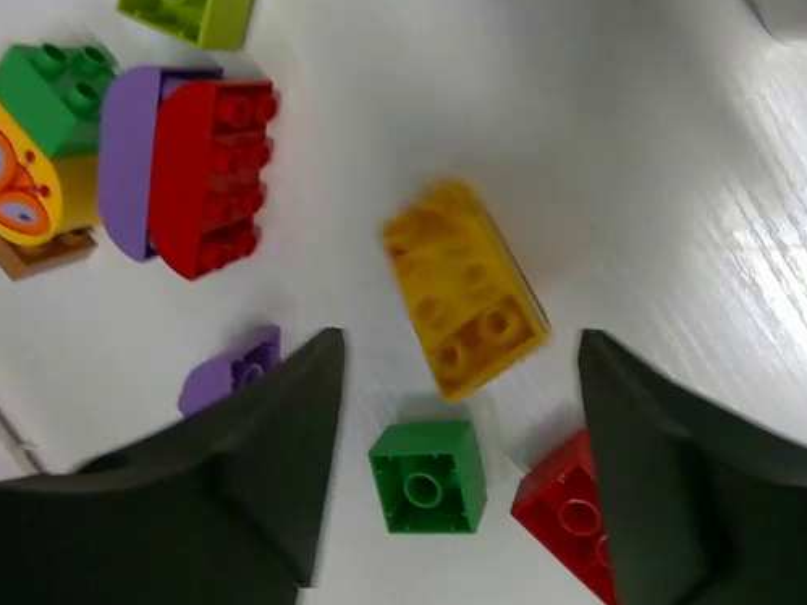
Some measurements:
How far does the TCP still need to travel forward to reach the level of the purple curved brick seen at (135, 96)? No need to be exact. The purple curved brick seen at (135, 96): 8 cm.
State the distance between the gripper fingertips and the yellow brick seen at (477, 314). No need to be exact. 3 cm, roughly.
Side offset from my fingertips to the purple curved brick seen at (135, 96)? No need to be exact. Approximately 10 cm left.
